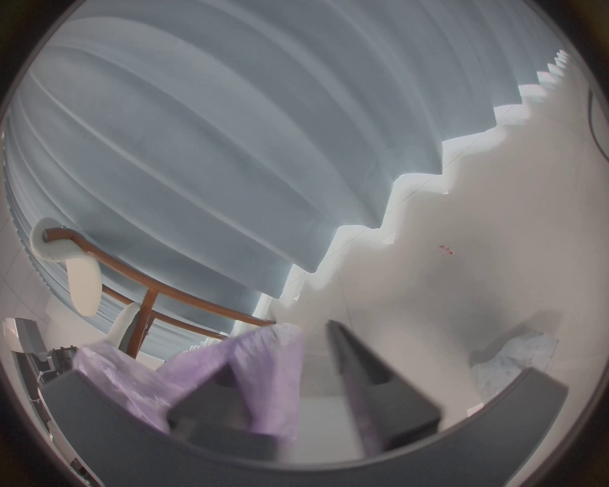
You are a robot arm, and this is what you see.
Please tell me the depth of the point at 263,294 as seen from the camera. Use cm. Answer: 67.5 cm
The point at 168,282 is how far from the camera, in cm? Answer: 45.7 cm
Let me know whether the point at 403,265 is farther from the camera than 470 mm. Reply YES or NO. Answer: NO
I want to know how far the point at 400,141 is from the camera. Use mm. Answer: 302 mm
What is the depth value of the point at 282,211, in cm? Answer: 38.3 cm
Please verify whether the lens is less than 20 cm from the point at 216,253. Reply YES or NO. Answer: NO
